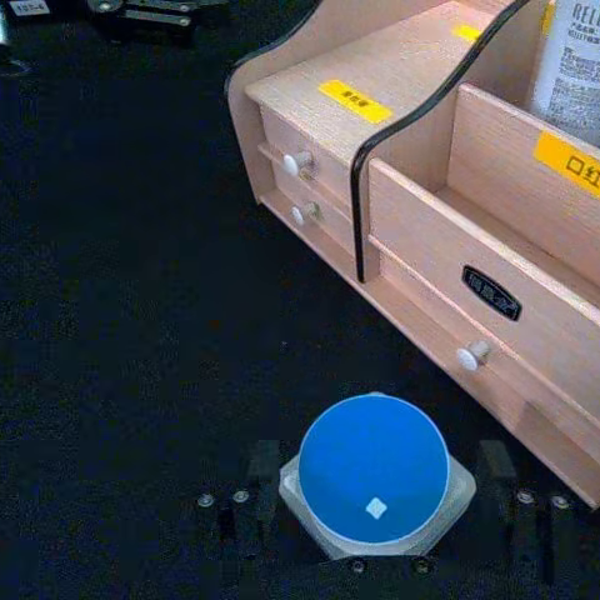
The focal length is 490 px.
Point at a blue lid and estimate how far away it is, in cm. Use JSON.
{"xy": [374, 466], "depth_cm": 17.2}
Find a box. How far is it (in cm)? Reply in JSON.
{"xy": [546, 314], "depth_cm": 18.1}
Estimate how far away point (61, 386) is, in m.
0.260
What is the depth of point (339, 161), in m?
0.241
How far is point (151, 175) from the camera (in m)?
0.370
